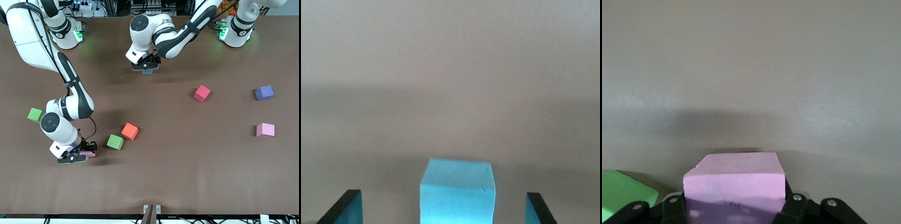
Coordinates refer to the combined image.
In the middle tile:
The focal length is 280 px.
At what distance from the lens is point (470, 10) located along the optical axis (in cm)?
22.8

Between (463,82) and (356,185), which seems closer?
(463,82)

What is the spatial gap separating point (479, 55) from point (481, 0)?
0.147 feet

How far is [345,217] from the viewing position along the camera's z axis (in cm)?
13.3

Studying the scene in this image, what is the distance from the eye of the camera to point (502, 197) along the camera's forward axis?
272mm

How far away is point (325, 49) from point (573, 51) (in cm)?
21.6

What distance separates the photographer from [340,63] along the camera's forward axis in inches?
9.91

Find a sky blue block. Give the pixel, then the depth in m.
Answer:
[457, 208], 0.212 m

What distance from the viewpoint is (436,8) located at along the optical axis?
0.230 m

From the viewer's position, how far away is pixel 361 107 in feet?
0.856

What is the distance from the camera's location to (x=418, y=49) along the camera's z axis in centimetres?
24.1

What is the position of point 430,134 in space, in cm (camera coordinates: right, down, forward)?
(-1.8, 2.0, 26.0)

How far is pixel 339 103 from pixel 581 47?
222mm

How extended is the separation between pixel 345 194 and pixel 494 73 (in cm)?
15.1

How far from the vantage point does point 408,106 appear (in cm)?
25.6

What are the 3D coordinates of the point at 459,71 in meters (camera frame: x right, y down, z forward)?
(0.008, -0.036, 0.242)

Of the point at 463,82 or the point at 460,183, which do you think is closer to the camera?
the point at 460,183

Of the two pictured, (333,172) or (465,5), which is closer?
(465,5)
